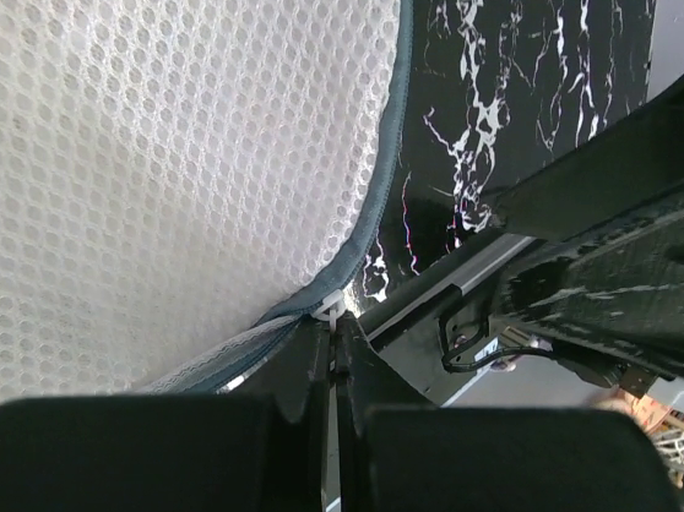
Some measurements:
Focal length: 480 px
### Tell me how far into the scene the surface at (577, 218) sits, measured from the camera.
172 mm

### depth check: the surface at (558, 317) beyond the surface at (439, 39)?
no

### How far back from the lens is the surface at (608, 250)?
97 mm

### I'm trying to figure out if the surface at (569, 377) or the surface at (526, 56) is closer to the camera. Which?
the surface at (526, 56)

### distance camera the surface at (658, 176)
158 mm

